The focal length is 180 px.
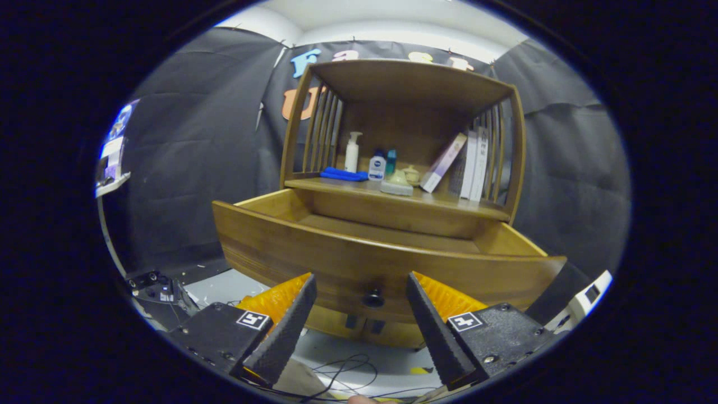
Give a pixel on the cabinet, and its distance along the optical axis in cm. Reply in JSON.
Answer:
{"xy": [409, 90], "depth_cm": 44.8}

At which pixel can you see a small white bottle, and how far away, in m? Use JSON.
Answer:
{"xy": [377, 168], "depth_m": 0.661}

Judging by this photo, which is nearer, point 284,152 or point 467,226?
point 284,152

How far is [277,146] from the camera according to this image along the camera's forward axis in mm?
1054

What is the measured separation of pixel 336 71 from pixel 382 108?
306 millimetres

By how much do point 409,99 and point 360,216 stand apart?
0.506m

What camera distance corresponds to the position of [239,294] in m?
0.713

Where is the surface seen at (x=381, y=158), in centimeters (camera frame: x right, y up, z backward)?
(6.3, 19.7, -64.8)

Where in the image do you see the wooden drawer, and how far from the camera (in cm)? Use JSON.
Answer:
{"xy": [387, 263], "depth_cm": 15.9}

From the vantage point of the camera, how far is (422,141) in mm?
636

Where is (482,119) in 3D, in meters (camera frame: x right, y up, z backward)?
(0.409, 0.339, -0.450)

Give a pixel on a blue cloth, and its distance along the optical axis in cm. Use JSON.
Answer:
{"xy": [343, 175], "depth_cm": 57.8}

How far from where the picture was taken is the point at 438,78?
331 mm

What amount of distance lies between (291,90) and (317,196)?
1.066 m

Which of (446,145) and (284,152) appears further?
(446,145)

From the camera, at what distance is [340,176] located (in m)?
0.576

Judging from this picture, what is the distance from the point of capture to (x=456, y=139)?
469 mm

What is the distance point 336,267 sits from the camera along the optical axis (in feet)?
0.571

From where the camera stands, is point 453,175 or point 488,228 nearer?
point 488,228

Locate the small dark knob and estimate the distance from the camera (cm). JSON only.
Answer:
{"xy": [373, 297], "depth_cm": 16.1}

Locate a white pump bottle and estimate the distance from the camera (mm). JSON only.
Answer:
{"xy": [352, 152], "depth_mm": 626}

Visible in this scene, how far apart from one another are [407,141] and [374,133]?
13.3cm

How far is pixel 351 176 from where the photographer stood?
57.5 centimetres
